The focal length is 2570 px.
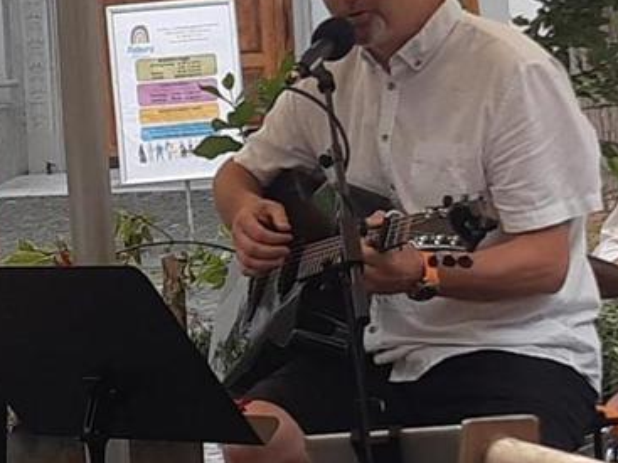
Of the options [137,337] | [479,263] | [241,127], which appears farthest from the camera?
[241,127]

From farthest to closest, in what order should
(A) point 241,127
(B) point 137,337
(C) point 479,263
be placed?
(A) point 241,127, (C) point 479,263, (B) point 137,337

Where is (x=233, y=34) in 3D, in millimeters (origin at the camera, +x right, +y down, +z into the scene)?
(-375, -976, 12700)

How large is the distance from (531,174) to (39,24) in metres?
18.4

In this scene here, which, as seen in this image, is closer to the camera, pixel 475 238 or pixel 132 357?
pixel 132 357

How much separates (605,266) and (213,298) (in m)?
6.79

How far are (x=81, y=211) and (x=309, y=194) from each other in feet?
3.03

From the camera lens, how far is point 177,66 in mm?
12681

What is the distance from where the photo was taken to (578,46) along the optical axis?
800 centimetres

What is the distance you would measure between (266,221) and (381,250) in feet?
1.53

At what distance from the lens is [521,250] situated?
524 cm

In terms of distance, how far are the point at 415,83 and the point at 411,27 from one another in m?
0.12

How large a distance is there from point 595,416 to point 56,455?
1478mm

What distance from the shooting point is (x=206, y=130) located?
12.8 meters

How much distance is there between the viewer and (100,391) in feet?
13.0

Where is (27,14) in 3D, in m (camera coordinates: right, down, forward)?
(-2.57, -1.99, 23.38)

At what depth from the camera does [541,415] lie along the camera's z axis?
5232 mm

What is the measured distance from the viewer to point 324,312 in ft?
18.1

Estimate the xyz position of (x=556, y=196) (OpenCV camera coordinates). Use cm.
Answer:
(51, -7, 530)

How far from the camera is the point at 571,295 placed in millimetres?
5435

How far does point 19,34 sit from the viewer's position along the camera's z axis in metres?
23.2

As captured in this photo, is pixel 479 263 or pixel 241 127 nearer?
pixel 479 263

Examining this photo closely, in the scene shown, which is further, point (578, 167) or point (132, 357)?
point (578, 167)
